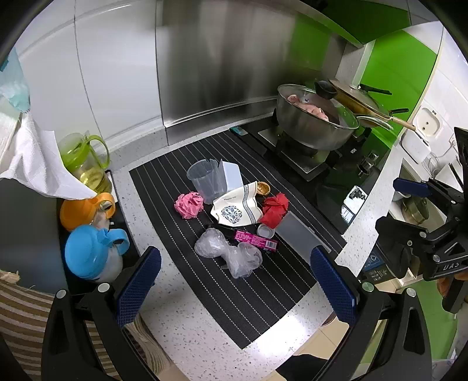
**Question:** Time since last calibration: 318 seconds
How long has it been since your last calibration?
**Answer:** It has been 318 seconds since my last calibration.

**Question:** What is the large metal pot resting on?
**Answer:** The large metal pot is resting on the stove.

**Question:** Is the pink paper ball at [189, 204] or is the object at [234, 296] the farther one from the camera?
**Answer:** pink paper ball

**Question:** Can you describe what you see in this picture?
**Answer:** I see a kitchen corner from above, with assorted small items on a dark tiled area of the counter, a pot on a stove, and colourful containers on the left.

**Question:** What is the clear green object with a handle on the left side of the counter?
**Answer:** A green plastic pitcher

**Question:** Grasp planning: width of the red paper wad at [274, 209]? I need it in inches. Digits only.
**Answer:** 1.9

